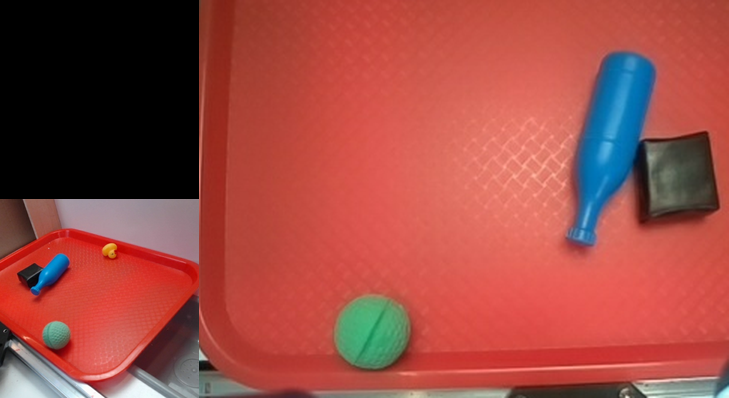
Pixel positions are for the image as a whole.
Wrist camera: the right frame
At full length, the blue bowling-pin toy at (608, 140) measures close to 114mm.
The span of the green ball at (372, 331) from edge to edge is 38mm.
Side to side, the width of the black block at (678, 178) is about 44mm.
Measured across, the blue bowling-pin toy at (608, 140) comes to 33mm.
